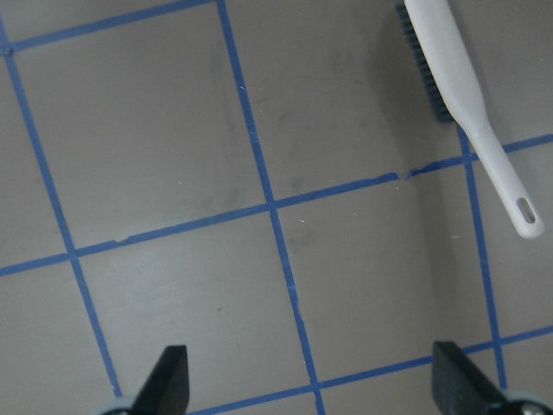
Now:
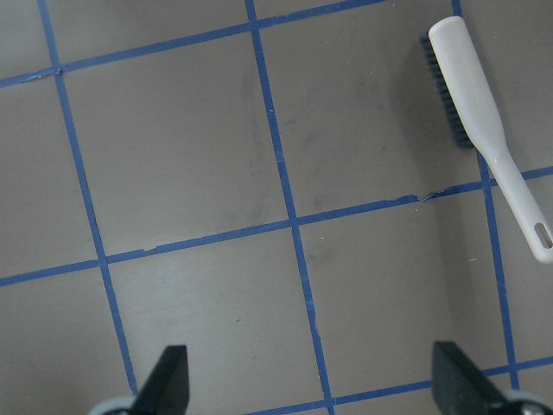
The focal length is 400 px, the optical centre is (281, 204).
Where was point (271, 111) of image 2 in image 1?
[243, 89]
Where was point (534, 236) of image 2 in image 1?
[517, 211]
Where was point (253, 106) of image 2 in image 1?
[223, 85]
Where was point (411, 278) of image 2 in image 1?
[394, 258]
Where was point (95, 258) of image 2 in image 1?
[64, 251]
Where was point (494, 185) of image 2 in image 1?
[475, 159]
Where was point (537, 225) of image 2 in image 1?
[519, 200]
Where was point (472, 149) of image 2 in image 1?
[452, 122]
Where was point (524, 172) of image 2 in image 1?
[505, 145]
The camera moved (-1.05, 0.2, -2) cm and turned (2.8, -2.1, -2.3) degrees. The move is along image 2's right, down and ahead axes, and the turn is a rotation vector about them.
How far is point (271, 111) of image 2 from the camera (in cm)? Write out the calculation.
Match in image 1: (243, 89)
Lens distortion: small
Without the rotation = (243, 89) rotated by (-2.8, 2.1, 2.3) degrees = (262, 109)
Shift in x = 262 - 271 = -9 px, too small to triangulate
Depth ≈ 48.0 cm
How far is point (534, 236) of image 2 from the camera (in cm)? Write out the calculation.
Match in image 1: (517, 211)
Lens distortion: small
Without the rotation = (517, 211) rotated by (-2.8, 2.1, 2.3) degrees = (537, 241)
Shift in y = 241 - 236 = 5 px, too small to triangulate
Depth ≈ 40.8 cm
